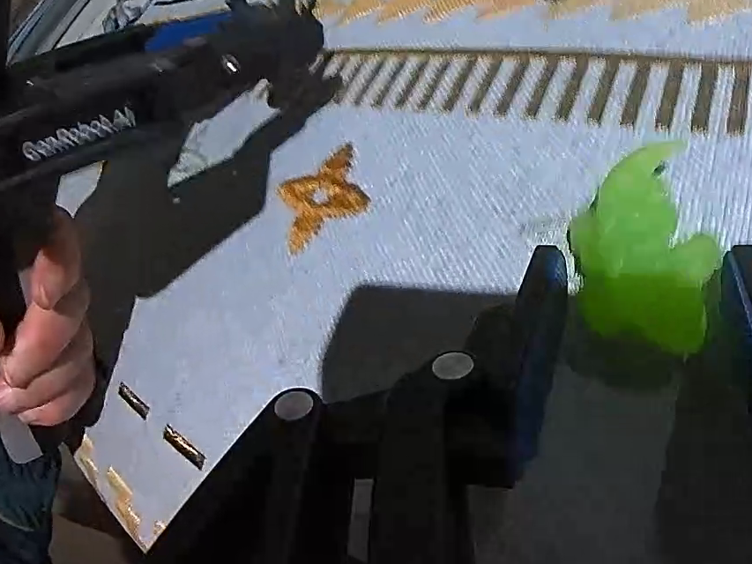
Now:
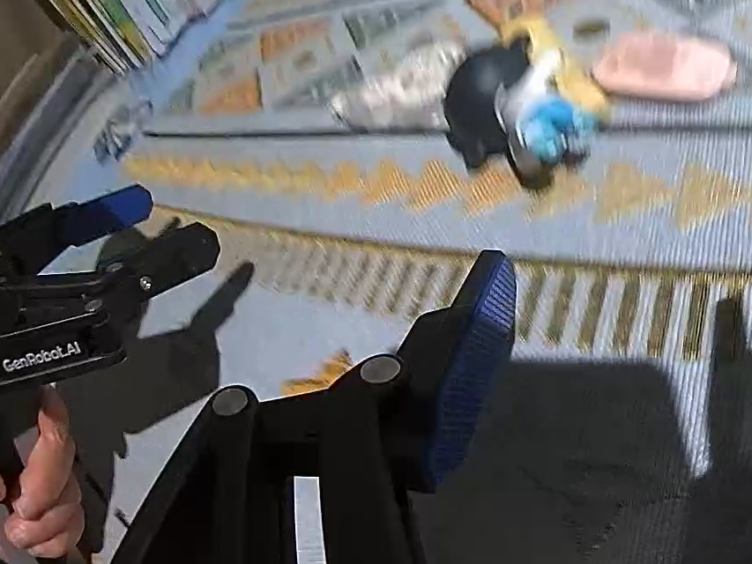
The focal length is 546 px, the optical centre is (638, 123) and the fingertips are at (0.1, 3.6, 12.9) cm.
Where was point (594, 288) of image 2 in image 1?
[605, 72]
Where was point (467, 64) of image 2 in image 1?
out of view
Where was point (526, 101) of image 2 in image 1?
out of view
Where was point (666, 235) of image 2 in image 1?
[678, 31]
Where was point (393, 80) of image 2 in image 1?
out of view
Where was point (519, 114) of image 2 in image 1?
out of view
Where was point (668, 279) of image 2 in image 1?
[678, 66]
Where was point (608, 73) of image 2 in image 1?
out of view
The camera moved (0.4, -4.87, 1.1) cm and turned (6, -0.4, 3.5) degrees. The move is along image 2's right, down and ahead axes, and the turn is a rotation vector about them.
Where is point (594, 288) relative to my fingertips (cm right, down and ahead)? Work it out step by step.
In image 1: (605, 72)
Lens distortion: small
Corrected for the turn = (605, 72) rotated by (-6, 0.4, -3.5) degrees = (608, 131)
Parallax in y = 131 − 288 = -157 px
Pixels from centre = 131 − 123 = 8 px
Depth = (focal length × move down − pixels from centre × move ahead) ÷ parallax = (546 × (-4.87) − 8 × 1.1) ÷ (-157) = (-2659.02 − 8.8) ÷ (-157) = -2667.82 ÷ (-157) = 17.0 cm
Right of the camera ≈ -1.4 cm
Down from the camera ≈ 5.3 cm
Offset = (right, down, depth) − fingertips = (-1.4, 5.3, 17.0) − (0.1, 3.6, 12.9) = (-1.5, 1.7, 4.1) cm
If I closed now, would that point be between the fingertips? no
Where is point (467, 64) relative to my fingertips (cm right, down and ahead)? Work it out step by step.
In image 1: out of view, so can't triangulate
Depth ≈ 19.8 cm
Right of the camera ≈ -6.4 cm
Down from the camera ≈ -2.2 cm
Offset = (right, down, depth) − fingertips = (-6.4, -2.2, 19.8) − (0.1, 3.6, 12.9) = (-6.5, -5.8, 6.9) cm
If I closed now, would that point be between the fingertips? no
